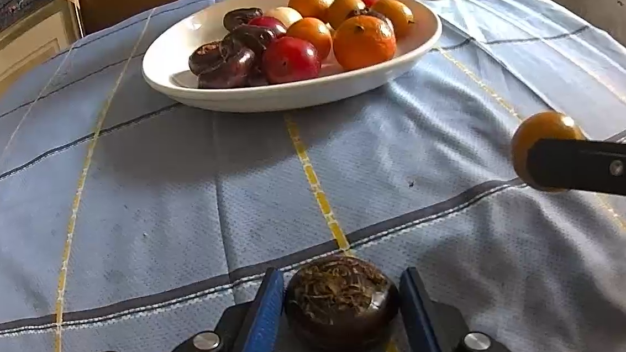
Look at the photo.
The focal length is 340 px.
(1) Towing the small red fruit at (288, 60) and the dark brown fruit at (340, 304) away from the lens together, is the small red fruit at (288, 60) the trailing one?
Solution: no
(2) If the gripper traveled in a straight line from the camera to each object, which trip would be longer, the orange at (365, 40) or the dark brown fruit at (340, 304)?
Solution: the orange
